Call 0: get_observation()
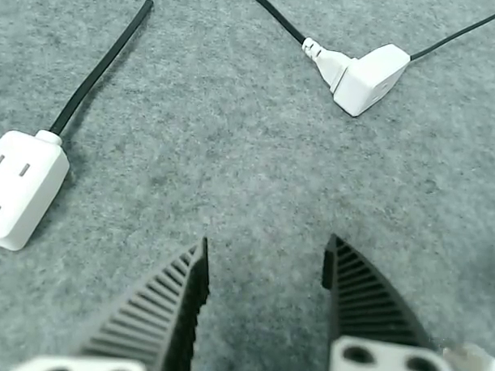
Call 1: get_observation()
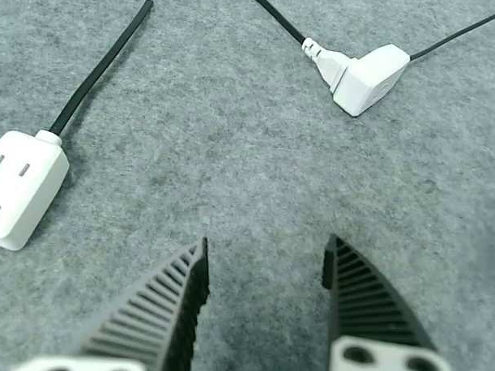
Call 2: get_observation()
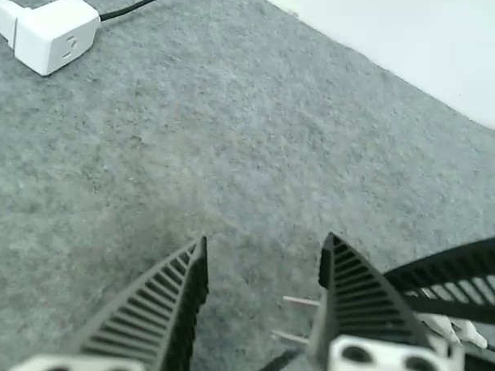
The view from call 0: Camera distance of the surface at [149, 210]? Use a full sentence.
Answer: The estimated depth of the surface at [149, 210] from the camera is 16.4 centimetres.
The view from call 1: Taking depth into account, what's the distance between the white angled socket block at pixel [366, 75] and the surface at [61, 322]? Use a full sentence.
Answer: A string stretched from the white angled socket block at pixel [366, 75] to the surface at [61, 322] would measure 18.2 centimetres.
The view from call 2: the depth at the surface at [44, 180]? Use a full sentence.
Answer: In camera coordinates, the surface at [44, 180] has a depth of 16.1 centimetres.
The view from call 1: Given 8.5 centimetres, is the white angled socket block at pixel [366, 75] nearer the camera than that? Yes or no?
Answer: No.
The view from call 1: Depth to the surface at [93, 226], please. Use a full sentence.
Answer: From the lens, the surface at [93, 226] is about 15.5 centimetres away.
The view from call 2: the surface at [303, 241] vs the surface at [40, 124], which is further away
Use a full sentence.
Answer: Measured from the camera, the farther of the surface at [303, 241] and the surface at [40, 124] is the surface at [303, 241].
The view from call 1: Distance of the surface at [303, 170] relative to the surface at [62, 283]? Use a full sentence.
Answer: As the crow flies, the surface at [62, 283] to the surface at [303, 170] is 12.0 centimetres.
